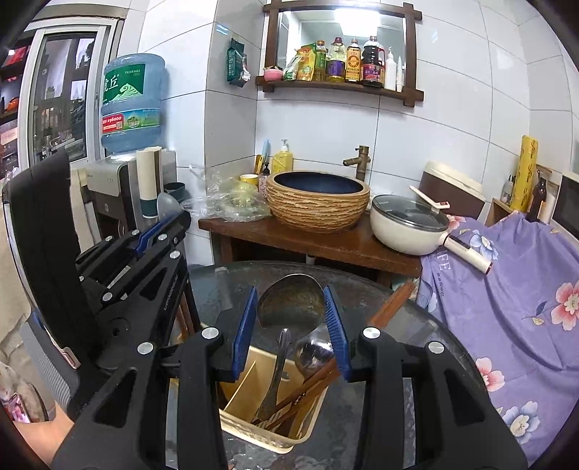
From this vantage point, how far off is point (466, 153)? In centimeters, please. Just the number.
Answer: 75.0
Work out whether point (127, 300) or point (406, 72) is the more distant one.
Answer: point (406, 72)
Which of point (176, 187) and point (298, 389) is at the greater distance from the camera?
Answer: point (176, 187)
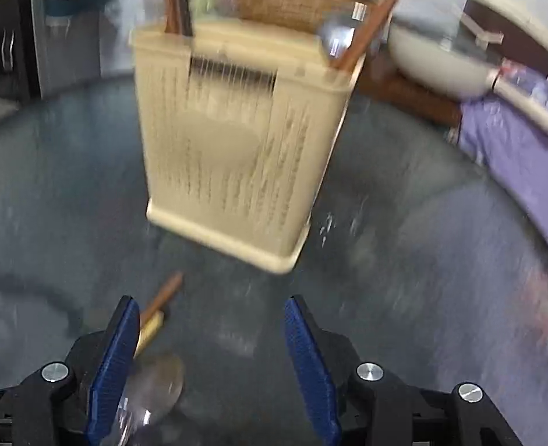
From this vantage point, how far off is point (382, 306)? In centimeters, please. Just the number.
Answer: 27.1
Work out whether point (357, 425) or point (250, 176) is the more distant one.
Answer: point (250, 176)
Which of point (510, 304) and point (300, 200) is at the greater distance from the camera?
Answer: point (510, 304)
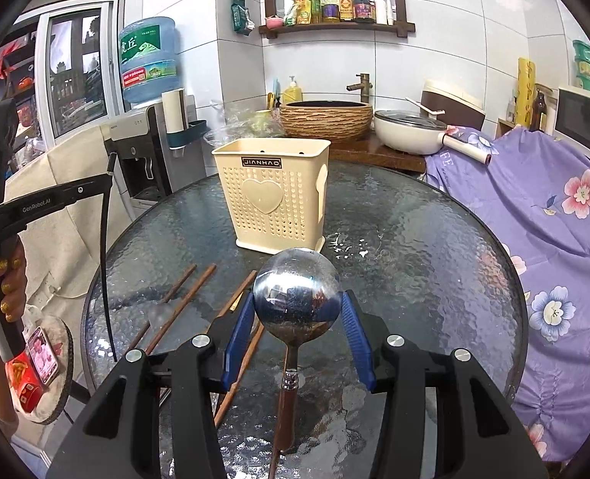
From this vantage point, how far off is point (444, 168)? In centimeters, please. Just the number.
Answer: 64.6
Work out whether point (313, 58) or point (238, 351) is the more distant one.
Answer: point (313, 58)
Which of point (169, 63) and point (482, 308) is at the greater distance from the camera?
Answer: point (169, 63)
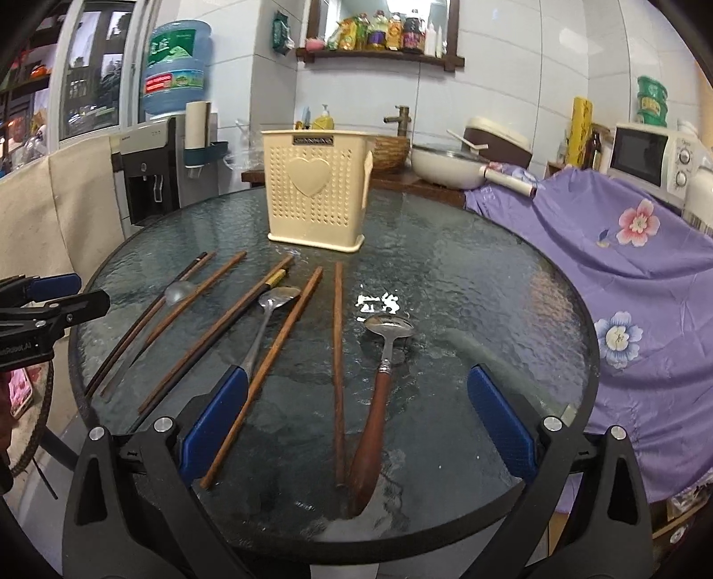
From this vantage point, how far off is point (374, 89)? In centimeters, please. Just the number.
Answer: 102.9
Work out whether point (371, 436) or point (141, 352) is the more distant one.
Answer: point (141, 352)
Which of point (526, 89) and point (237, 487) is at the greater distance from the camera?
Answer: point (526, 89)
